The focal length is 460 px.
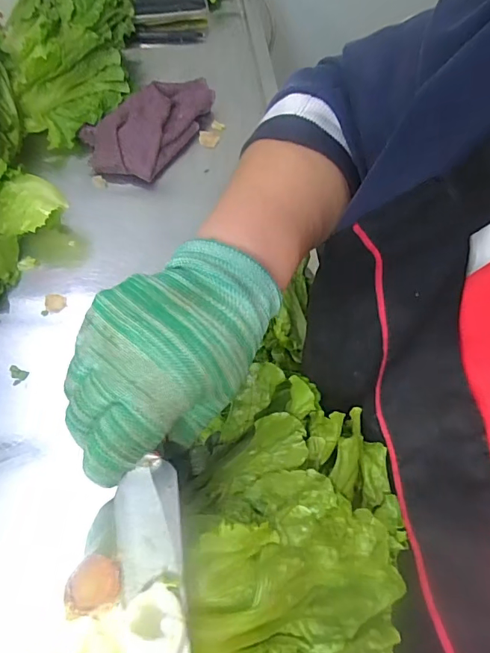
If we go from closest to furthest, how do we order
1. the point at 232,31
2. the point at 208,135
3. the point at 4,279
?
the point at 4,279 < the point at 208,135 < the point at 232,31

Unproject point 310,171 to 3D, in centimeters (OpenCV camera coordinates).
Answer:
(3.7, -9.0, 26.7)

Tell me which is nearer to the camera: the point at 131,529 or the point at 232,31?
the point at 131,529

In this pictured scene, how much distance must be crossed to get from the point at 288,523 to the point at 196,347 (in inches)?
3.40

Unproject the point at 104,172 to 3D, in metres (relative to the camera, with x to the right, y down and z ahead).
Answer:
(-0.176, -0.192, 0.550)

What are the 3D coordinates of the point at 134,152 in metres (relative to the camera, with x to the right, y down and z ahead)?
(-0.134, -0.209, 0.535)

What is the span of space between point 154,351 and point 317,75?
208 mm

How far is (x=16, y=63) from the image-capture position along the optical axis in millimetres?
521

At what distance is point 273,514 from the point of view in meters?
0.205

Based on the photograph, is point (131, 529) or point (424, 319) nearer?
point (131, 529)

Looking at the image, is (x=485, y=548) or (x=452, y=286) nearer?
(x=485, y=548)

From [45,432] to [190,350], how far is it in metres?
0.327

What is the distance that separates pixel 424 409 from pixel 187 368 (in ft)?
0.393

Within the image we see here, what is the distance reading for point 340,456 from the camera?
0.774 ft

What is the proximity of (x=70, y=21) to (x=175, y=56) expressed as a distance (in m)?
0.184

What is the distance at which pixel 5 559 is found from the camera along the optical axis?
16.24 inches

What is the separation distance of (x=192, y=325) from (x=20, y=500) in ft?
1.141

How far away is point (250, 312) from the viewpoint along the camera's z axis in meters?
0.222

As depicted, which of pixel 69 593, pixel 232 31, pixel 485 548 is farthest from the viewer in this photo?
pixel 232 31

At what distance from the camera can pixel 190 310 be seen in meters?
0.203

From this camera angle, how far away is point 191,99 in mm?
570

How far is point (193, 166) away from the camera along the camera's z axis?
0.564 meters

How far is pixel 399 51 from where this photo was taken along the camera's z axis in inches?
9.95
